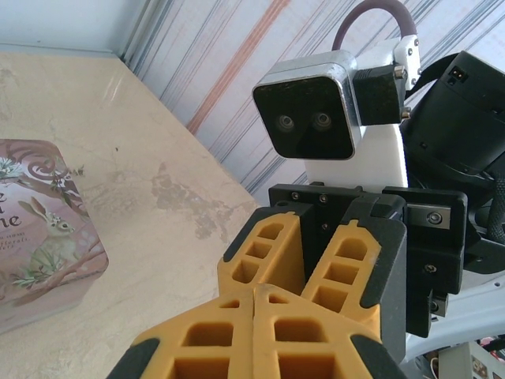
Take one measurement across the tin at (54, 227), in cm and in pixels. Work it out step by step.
True span ≈ 18.7 cm
Edge pixels: (54, 144), (54, 313)
Span in pixels = 313 - 144 = 169 px
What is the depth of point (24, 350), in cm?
29.3
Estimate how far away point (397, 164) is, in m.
0.146
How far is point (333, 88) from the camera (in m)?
0.118
